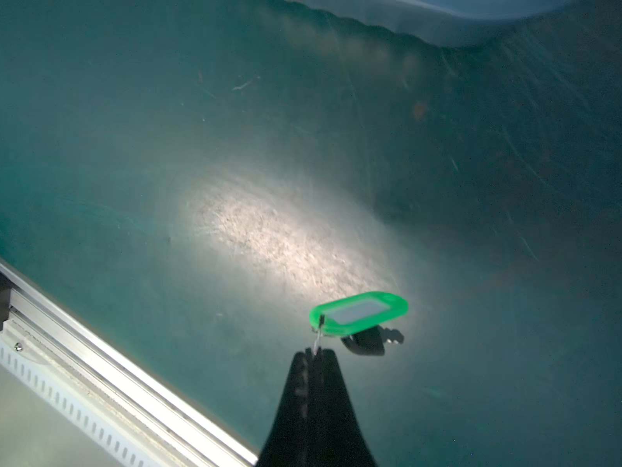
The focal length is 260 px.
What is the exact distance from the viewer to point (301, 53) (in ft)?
0.507

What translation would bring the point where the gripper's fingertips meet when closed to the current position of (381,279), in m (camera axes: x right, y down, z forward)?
(0.045, -0.020, 0.080)

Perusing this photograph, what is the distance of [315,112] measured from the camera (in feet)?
0.527

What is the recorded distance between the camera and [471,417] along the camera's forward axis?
0.605 feet

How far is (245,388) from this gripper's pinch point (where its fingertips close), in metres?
0.159

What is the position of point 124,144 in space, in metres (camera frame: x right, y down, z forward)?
(-0.147, -0.065, 0.197)

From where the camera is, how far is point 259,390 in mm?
222

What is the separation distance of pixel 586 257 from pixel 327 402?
167mm

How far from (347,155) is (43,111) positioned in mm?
258

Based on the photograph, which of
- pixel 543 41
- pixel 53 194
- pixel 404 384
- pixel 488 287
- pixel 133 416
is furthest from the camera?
pixel 133 416

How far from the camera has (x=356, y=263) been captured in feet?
0.581

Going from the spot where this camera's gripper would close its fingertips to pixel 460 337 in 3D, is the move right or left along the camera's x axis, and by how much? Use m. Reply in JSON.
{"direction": "right", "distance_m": 0.094}

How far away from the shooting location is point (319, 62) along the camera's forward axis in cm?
15.4

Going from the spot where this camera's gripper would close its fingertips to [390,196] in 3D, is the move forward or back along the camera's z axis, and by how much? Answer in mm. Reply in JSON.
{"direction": "forward", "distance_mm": 66}

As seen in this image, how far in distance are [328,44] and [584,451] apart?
27.9 centimetres

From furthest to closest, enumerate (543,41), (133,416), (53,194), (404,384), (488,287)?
(133,416), (53,194), (404,384), (488,287), (543,41)

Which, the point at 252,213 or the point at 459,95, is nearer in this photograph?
the point at 459,95

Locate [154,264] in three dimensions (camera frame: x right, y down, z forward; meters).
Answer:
(-0.134, 0.024, 0.218)

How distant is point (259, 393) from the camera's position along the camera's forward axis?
0.223 m

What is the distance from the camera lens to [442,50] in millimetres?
140

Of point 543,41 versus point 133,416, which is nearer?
point 543,41

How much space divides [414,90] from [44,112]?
290 mm

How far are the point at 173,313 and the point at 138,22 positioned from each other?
0.208 metres

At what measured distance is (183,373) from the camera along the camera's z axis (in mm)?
238

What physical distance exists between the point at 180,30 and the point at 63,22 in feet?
0.344

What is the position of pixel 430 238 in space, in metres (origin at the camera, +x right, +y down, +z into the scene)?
(0.073, 0.003, 0.163)

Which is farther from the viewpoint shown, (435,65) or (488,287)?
(488,287)
